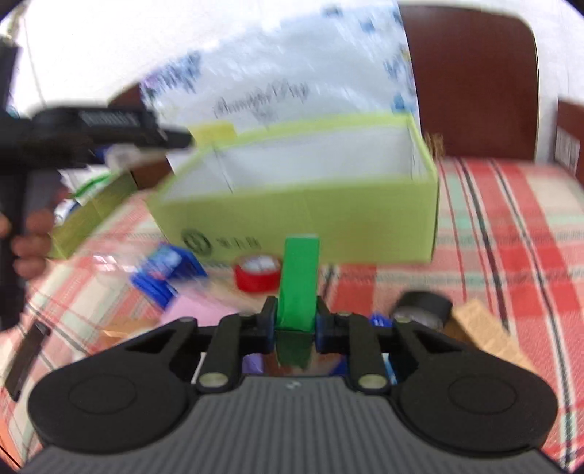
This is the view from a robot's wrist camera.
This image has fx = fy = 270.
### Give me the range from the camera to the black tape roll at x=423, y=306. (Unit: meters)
0.159m.

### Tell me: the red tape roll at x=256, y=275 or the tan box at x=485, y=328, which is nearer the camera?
The tan box is in front.

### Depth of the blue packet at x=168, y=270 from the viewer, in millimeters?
Depth: 218mm.

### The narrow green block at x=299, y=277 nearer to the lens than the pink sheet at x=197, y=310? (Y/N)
Y

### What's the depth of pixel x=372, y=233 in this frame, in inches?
Its depth is about 8.0in.

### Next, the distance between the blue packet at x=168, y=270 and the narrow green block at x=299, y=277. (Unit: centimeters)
About 14.3cm apart.

